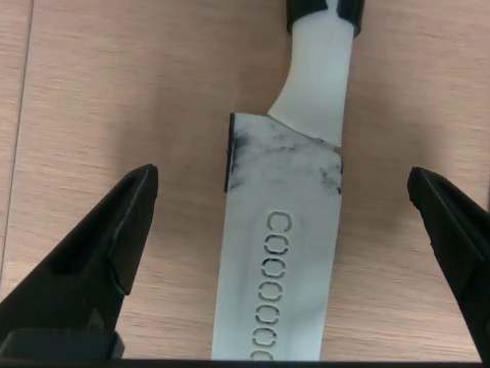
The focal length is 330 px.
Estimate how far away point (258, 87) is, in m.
0.149
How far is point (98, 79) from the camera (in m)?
0.148
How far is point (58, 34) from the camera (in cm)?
14.8
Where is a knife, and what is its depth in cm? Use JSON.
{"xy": [286, 167], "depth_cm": 12.7}
